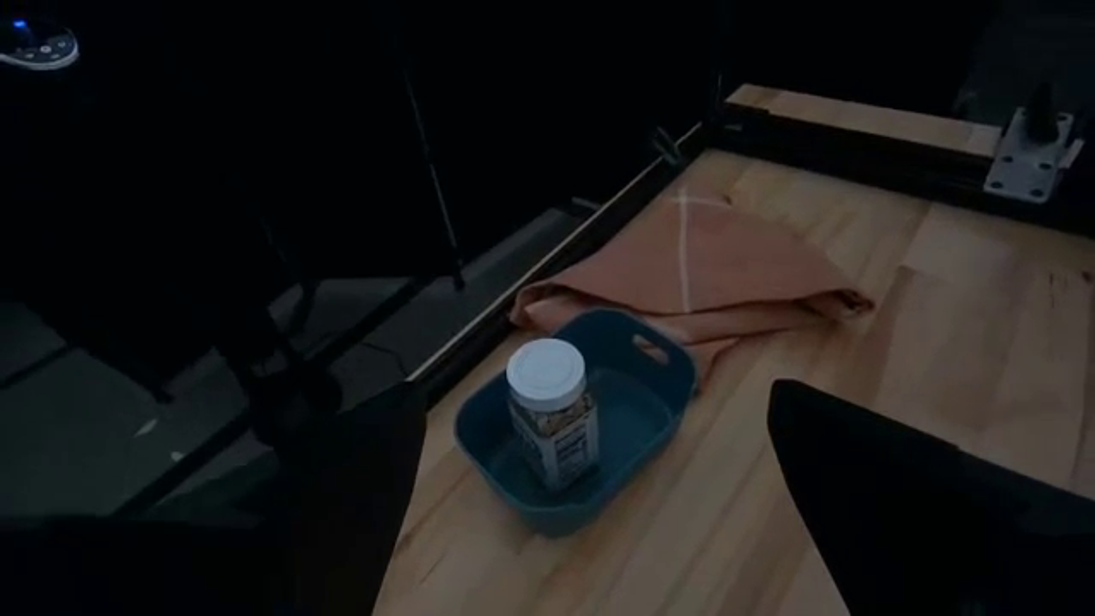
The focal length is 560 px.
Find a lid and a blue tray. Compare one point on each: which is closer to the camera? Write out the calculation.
Lid: at (544, 368), depth ≈ 31.5 cm
Blue tray: at (640, 385), depth ≈ 42.3 cm
Comparison: 31.5 < 42.3
Answer: lid
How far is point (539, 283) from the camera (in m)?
0.477
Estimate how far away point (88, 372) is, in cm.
176.2
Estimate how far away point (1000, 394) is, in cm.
39.4
